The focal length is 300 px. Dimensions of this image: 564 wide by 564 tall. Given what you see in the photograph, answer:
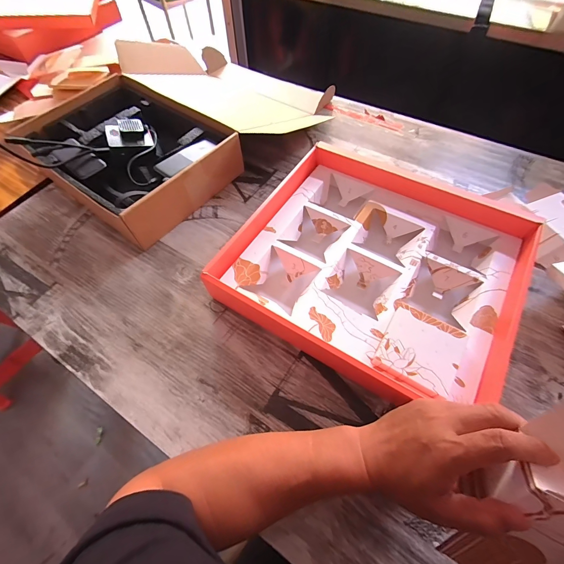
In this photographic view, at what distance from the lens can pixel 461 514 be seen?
23.3cm

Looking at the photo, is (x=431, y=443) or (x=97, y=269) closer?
(x=431, y=443)

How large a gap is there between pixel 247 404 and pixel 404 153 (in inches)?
22.62

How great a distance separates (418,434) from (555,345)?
0.989ft

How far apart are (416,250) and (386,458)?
11.55 inches

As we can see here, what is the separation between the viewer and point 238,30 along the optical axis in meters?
1.12

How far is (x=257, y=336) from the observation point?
1.418 feet

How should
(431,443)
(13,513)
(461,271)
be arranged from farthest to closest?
1. (13,513)
2. (461,271)
3. (431,443)

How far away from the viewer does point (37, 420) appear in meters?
1.09

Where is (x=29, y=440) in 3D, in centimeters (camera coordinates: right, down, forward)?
(-89.1, 55.9, 106.5)

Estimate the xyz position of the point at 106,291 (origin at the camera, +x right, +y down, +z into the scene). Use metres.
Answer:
(-0.280, 0.016, 0.480)

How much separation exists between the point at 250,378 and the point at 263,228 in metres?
0.23

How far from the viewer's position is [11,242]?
546 mm

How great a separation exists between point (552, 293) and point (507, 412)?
297 mm

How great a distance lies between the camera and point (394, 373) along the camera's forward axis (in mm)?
355

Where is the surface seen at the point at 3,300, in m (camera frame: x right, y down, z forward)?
(-0.444, 0.029, 0.482)

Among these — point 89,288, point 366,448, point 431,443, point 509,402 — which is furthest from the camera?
point 89,288

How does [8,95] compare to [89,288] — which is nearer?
[89,288]

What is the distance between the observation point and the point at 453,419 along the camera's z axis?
25.8cm

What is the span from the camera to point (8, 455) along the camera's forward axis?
105.0 centimetres

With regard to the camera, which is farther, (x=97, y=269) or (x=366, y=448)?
(x=97, y=269)

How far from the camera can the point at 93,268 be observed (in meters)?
0.51

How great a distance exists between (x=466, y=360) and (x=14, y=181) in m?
0.88
